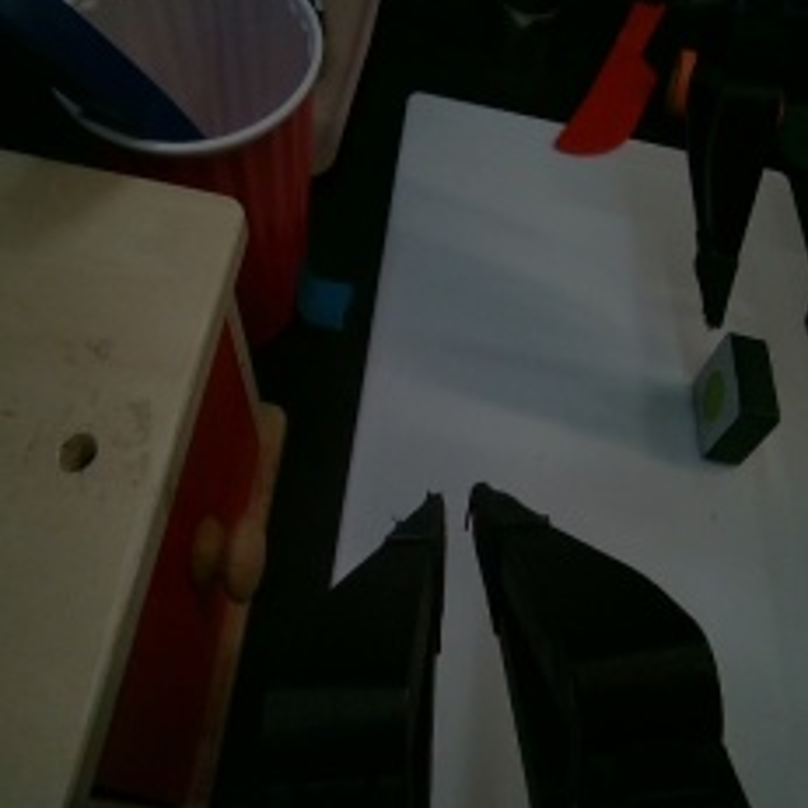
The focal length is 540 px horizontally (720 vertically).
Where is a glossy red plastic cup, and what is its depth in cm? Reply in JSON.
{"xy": [239, 54], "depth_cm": 24.4}
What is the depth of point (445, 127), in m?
0.345
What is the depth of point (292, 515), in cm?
23.8
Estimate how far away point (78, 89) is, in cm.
15.8
